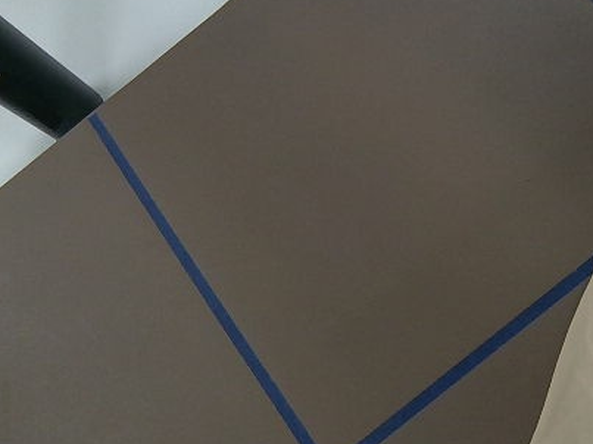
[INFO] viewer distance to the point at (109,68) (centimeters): 81.5
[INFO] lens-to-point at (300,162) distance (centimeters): 58.7
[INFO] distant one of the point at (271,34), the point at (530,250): point at (271,34)
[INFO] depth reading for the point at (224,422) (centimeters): 54.1
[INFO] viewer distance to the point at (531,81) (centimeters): 54.3
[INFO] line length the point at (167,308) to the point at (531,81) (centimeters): 35.5
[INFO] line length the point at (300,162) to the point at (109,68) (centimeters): 34.2
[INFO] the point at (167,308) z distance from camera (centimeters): 58.6
